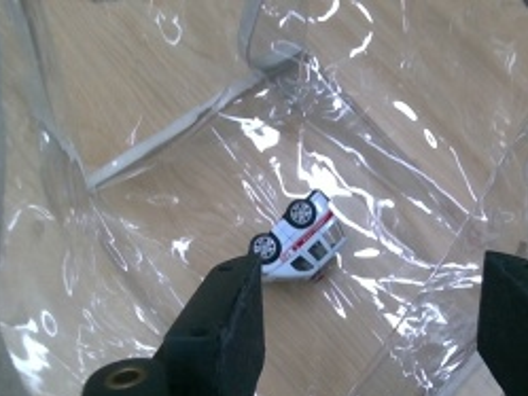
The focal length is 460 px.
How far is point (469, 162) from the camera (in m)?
0.33
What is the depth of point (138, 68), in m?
0.32
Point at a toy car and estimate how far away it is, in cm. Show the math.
Position in the image: (302, 244)
Opposite edges: (278, 220), (323, 267)
Size in the image = sqrt((323 - 278)**2 + (267 - 220)**2) = 65 px
Actual size ~ 3.6 cm
Distance = focal length * actual size / size in the image = 460 * 3.6 / 65 = 25.5 cm
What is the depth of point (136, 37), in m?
0.33
